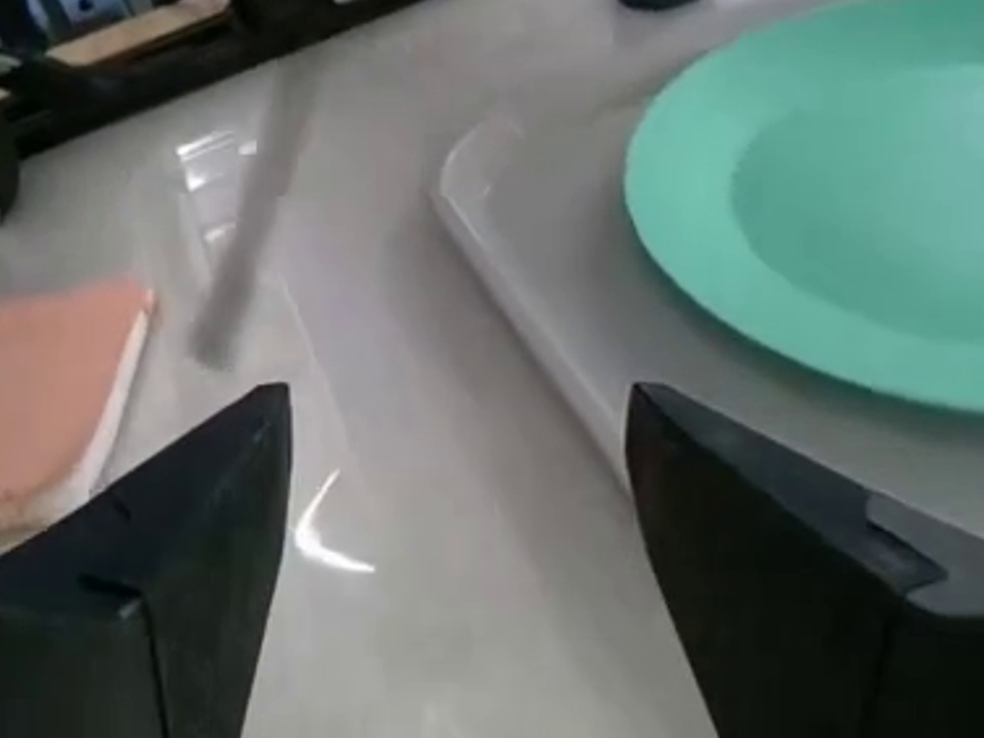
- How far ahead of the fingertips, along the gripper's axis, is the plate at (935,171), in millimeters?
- About 217 mm, forward only.
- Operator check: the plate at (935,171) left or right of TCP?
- Easy: right.
